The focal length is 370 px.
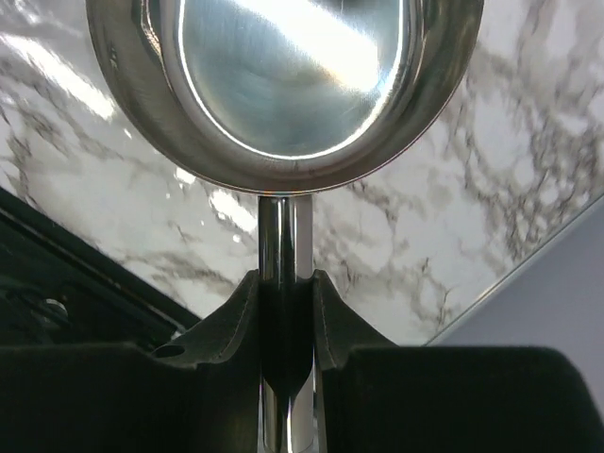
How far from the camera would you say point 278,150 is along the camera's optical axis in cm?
10.9

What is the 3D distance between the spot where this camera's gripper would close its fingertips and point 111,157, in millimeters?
228

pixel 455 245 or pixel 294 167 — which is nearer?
pixel 294 167

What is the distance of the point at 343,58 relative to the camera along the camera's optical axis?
0.333 ft

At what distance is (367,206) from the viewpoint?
0.357 metres

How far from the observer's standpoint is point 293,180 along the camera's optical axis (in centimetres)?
11.1

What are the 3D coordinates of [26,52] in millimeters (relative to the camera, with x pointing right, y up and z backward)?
(-200, 127, -264)

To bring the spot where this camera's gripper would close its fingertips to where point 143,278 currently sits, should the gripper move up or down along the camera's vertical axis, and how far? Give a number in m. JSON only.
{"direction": "down", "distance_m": 0.028}

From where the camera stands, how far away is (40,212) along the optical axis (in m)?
0.309

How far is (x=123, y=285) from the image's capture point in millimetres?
347

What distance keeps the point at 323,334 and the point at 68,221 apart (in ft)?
1.018

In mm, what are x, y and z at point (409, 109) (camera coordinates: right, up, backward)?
(30, 35, -107)

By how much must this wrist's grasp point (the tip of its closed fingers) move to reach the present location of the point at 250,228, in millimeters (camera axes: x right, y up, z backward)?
(-44, 19, -196)

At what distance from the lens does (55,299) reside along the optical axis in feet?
1.097

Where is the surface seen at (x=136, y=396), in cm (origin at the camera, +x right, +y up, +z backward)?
(-1.5, -1.5, -3.2)

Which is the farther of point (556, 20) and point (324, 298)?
point (556, 20)

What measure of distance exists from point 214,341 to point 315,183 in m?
0.054

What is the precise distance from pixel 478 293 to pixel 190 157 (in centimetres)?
40.3

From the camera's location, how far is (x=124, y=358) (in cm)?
3.5

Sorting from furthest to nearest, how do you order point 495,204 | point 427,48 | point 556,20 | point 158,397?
1. point 495,204
2. point 556,20
3. point 427,48
4. point 158,397

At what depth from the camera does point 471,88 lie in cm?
33.0

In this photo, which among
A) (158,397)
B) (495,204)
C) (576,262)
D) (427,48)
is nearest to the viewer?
(158,397)

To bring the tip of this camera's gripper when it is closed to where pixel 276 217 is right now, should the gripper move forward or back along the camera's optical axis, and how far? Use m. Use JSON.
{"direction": "back", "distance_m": 0.034}

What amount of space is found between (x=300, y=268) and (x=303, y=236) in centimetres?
1.0

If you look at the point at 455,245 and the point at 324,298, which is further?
the point at 455,245

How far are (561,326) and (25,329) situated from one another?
1.750ft

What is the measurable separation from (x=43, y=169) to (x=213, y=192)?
5.31 inches
